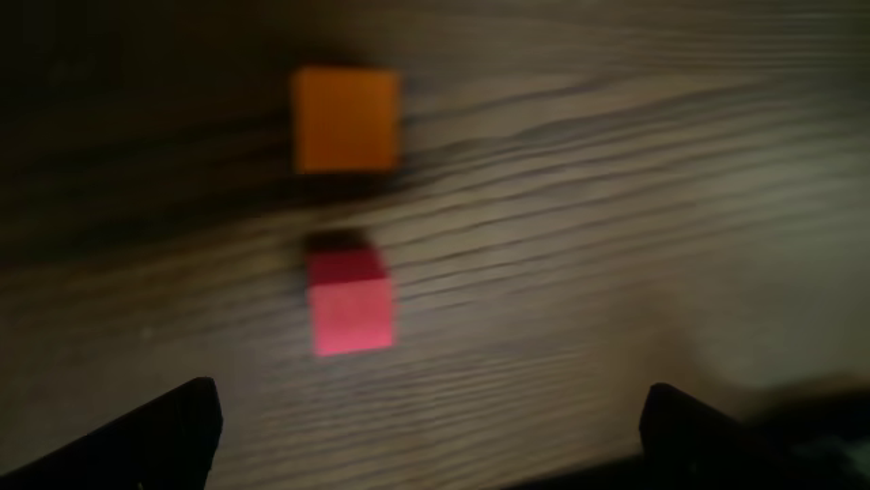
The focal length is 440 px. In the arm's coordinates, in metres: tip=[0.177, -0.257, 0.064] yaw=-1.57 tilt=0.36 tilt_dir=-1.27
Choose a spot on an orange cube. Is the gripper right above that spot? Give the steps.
Orange cube: pixel (345, 97)
Going straight down, the gripper lands at: (385, 311)
Gap right in the picture ≈ -0.007 m
Gap up in the picture ≈ 0.064 m
Picture right, in the arm's axes = (cos(yaw), sin(yaw)) = (cos(-1.57), sin(-1.57)) = (0.001, -1.000)
Picture up, in the arm's axes = (-sin(yaw), cos(yaw)) = (1.000, 0.001)
Move = gap right × picture right + gap up × picture up = -0.007 × (0.001, -1.000) + 0.064 × (1.000, 0.001) = (0.064, 0.007) m
New position = tip + move = (0.177, -0.257) + (0.064, 0.007) = (0.241, -0.250) m
Length of the move = √(0.064² + 0.007²) = 0.064 m
Lined up (within 0.02 m)? 0.064 ≥ 0.02, so no
